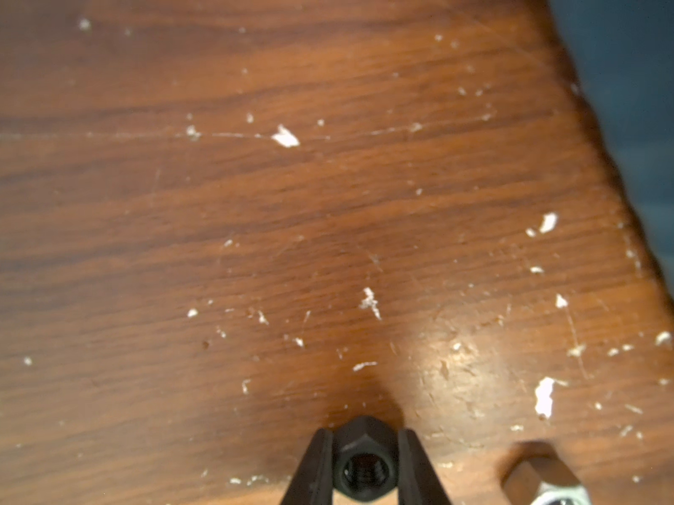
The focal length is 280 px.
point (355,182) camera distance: 81 millimetres
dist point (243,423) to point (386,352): 50 millimetres
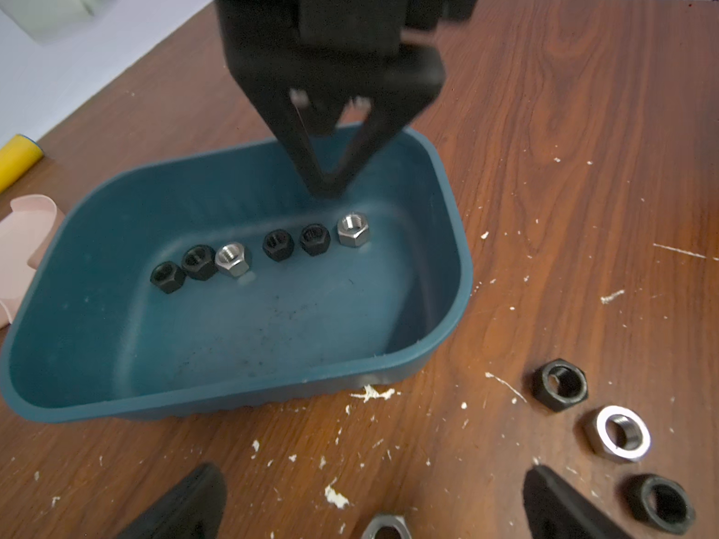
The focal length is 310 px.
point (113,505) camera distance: 176 millimetres
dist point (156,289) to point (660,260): 371 millimetres
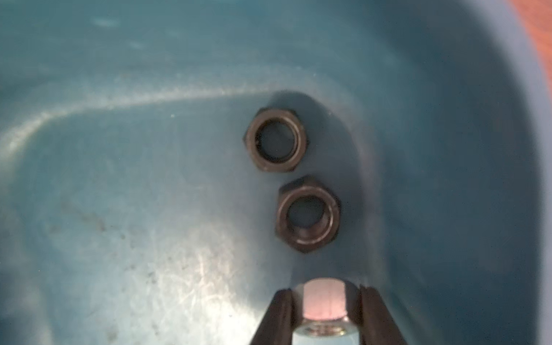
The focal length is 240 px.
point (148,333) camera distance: 112 millimetres
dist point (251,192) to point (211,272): 36 millimetres
